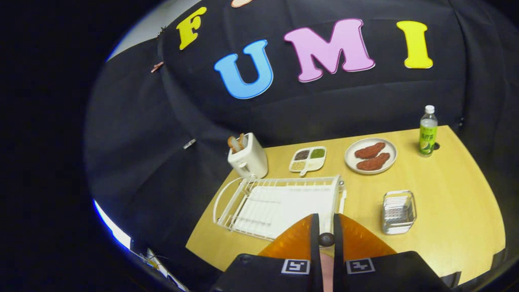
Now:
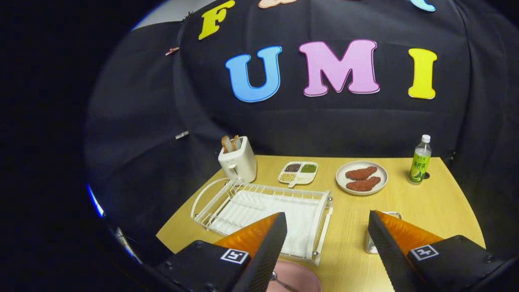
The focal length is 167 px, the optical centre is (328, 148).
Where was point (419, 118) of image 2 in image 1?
[420, 87]
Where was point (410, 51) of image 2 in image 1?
[399, 24]
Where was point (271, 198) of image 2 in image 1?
[286, 189]
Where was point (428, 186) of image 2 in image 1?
[439, 157]
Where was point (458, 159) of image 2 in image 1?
[467, 126]
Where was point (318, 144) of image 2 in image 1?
[324, 128]
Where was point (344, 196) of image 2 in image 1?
[356, 177]
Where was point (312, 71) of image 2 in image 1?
[303, 58]
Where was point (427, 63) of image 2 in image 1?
[418, 34]
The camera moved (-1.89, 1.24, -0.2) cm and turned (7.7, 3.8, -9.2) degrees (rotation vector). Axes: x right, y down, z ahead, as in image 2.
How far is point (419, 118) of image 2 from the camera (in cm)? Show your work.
Match in image 1: (420, 87)
Lens distortion: too large to triangulate
Depth by eye ≈ 75.5 cm
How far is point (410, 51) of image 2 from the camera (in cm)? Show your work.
Match in image 1: (399, 24)
Lens distortion: too large to triangulate
Depth by eye ≈ 58.6 cm
